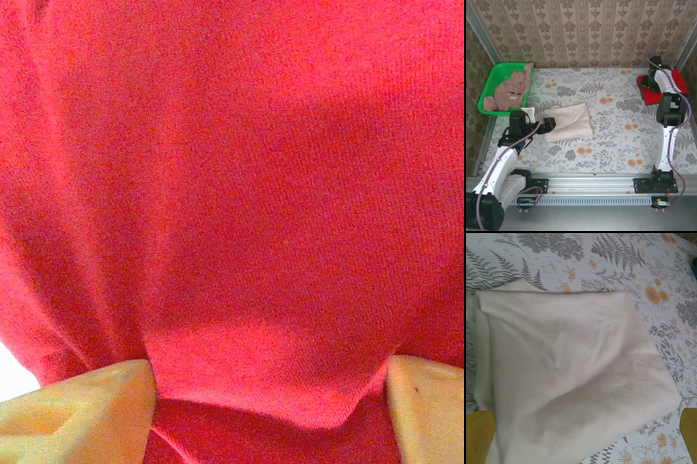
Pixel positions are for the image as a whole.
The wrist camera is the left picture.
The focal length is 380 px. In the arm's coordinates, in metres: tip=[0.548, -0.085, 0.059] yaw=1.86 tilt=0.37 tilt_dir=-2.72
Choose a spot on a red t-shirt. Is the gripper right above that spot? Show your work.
Red t-shirt: at (271, 193)
Spot straight below the gripper: (270, 372)
Gap right in the picture ~ 0.002 m
Gap up in the picture ~ 0.044 m
Picture right, in the arm's axes = (cos(yaw), sin(yaw)) = (cos(1.86), sin(1.86)) = (-0.285, 0.958)
Picture up, in the arm's axes = (-sin(yaw), cos(yaw)) = (-0.958, -0.285)
Move = gap right * picture right + gap up * picture up = 0.002 * (-0.285, 0.958) + 0.044 * (-0.958, -0.285) = (-0.043, -0.011) m
Goal = tip + move = (0.548, -0.085) + (-0.043, -0.011) = (0.505, -0.096) m
Length of the move = sqrt((-0.043)**2 + (-0.011)**2) = 0.044 m
Lined up (within 0.02 m)? 0.044 >= 0.02, so no
